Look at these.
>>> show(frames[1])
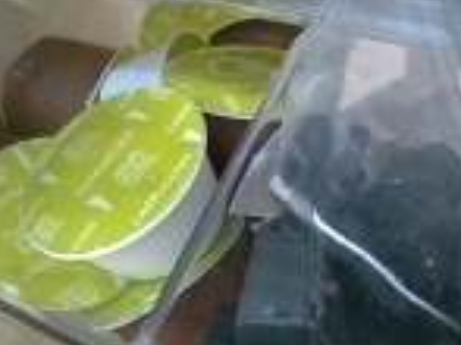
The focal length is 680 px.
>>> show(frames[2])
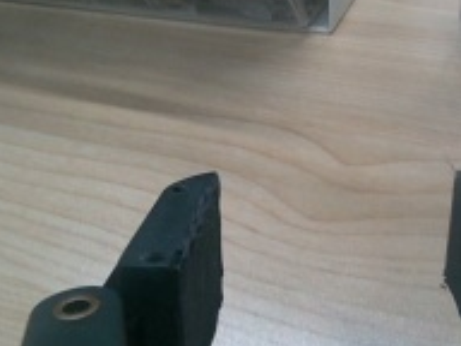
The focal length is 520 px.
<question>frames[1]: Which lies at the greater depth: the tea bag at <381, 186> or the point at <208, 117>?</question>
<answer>point at <208, 117></answer>
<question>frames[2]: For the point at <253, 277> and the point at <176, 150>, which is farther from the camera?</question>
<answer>point at <176, 150></answer>
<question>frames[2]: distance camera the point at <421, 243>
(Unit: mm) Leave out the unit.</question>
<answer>144</answer>
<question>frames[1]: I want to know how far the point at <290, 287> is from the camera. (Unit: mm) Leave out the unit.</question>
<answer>80</answer>
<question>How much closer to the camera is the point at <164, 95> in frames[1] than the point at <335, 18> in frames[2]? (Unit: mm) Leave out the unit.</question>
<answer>37</answer>
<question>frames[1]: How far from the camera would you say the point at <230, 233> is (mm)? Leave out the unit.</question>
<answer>185</answer>
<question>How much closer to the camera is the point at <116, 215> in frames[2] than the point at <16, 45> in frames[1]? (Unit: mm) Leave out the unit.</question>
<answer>72</answer>
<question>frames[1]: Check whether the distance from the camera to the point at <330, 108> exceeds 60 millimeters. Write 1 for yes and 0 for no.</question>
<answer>1</answer>
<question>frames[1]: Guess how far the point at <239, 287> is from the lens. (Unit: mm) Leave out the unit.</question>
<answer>181</answer>
